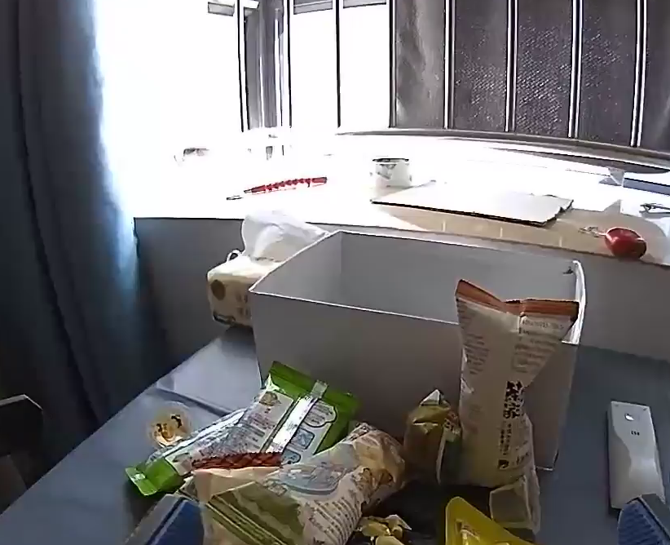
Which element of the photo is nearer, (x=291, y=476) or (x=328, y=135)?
(x=291, y=476)

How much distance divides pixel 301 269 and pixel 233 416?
18.3 cm

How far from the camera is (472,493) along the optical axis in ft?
1.168

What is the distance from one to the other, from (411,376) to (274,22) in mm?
1107

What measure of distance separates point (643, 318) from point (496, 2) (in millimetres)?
706

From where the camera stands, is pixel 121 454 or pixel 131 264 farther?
pixel 131 264

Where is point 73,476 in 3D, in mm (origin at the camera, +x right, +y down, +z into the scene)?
(-251, 175, 395)

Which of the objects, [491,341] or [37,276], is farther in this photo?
[37,276]

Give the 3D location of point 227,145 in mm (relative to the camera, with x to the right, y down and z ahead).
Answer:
(-246, -291, 1104)

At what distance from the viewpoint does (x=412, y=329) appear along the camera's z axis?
38.6 cm

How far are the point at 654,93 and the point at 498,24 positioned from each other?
33.6 cm

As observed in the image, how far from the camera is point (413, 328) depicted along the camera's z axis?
1.261ft

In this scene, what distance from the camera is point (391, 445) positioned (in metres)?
0.346

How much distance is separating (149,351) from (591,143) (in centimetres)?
91.5

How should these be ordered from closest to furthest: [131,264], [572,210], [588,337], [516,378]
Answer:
1. [516,378]
2. [588,337]
3. [572,210]
4. [131,264]

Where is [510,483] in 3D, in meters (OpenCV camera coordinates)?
(0.125, 0.150, 0.322)

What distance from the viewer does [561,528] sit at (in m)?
0.304

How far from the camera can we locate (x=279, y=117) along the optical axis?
1278mm

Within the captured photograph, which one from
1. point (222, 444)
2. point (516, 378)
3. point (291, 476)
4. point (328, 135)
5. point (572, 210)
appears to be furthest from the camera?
point (328, 135)

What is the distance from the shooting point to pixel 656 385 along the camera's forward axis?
1.528 ft

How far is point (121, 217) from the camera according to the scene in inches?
30.38

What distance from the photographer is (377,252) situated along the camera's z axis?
607 mm

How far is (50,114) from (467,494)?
752 mm
